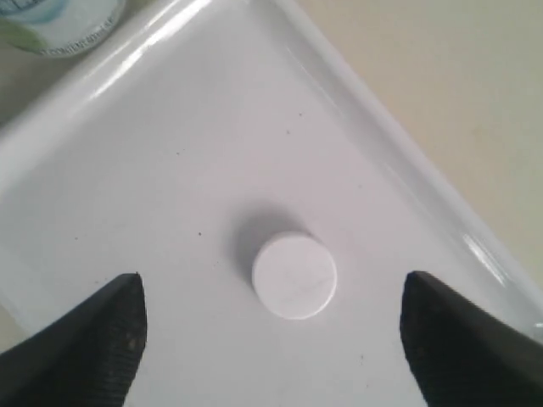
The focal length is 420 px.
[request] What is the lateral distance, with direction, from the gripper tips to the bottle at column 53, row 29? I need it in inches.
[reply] 3.6 to the left
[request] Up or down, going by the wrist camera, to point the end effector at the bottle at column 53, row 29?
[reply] up
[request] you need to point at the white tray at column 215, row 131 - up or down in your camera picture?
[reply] up
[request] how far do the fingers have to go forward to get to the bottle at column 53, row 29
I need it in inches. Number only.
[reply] 3.6
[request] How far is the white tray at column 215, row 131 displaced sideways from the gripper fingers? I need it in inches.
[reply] 1.1 to the left
